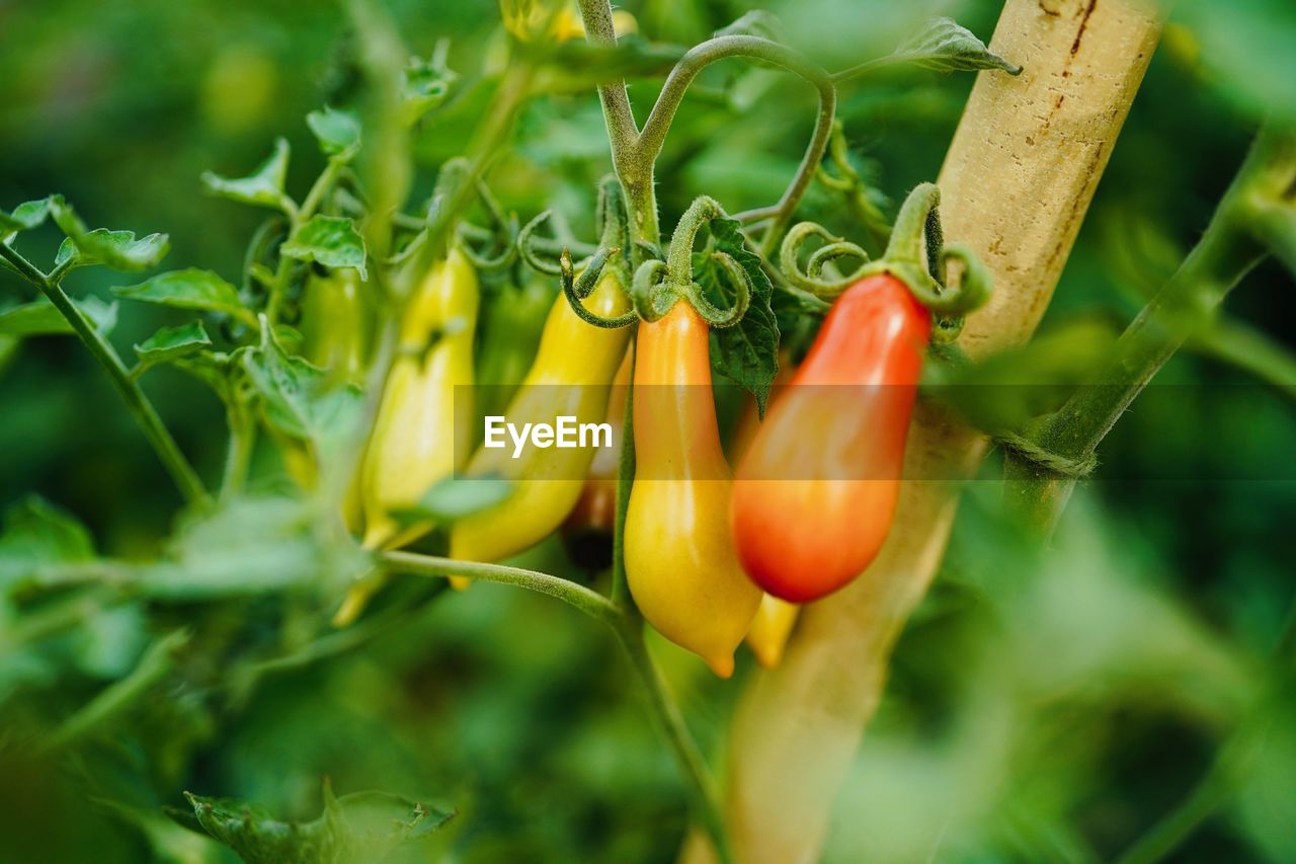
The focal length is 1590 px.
Looking at the picture, what's the actual width of the green calyx at [898, 261]? A rough figure will do. Say it as you would aloud.
thirty-three millimetres
Along its longest axis, how long is the ripening tomato at [833, 448]? A rough figure will do. Say it as you would aloud.
fifty-two millimetres
The tomato at [681, 497]: how long? A rough figure will do. Say it as you would aloud.
sixty-one millimetres
How far back from the lens is the tomato at [681, 497]? A rough figure will do. Say it as you would aloud.
two hundred fifty-nine millimetres
